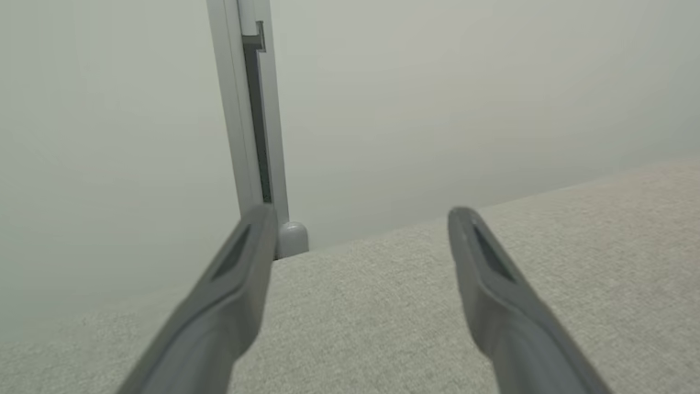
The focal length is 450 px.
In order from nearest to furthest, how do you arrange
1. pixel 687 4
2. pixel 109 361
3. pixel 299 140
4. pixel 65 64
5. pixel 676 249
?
1. pixel 109 361
2. pixel 676 249
3. pixel 65 64
4. pixel 299 140
5. pixel 687 4

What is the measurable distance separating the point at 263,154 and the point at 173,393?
1.764 ft

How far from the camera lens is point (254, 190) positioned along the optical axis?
596 mm

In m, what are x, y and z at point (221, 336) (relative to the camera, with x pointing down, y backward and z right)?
(0.023, -0.075, -0.021)

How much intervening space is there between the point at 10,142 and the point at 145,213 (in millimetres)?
152

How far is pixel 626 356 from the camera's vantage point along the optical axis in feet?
0.67

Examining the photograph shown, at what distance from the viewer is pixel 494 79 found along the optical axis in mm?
646

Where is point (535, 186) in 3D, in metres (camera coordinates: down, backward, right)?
(-0.018, -0.757, 0.322)

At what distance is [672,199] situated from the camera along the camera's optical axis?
1.181 feet

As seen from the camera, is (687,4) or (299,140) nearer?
(299,140)

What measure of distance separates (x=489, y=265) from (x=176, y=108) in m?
0.50

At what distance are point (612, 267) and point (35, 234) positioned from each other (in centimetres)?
57.5

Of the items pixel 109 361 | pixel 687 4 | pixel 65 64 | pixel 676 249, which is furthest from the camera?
pixel 687 4

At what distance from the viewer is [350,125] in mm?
600

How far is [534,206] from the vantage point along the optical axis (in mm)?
378

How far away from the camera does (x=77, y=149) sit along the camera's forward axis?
1.643 ft

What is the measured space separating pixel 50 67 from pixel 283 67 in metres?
0.24

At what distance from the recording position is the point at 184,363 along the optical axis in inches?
2.64

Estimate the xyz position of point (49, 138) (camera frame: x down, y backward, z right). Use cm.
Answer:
(-6.3, -48.7, -31.8)

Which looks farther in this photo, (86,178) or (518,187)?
(518,187)

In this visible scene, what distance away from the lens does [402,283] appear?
0.925 ft

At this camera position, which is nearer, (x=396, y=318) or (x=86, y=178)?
(x=396, y=318)

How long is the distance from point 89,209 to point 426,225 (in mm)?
396
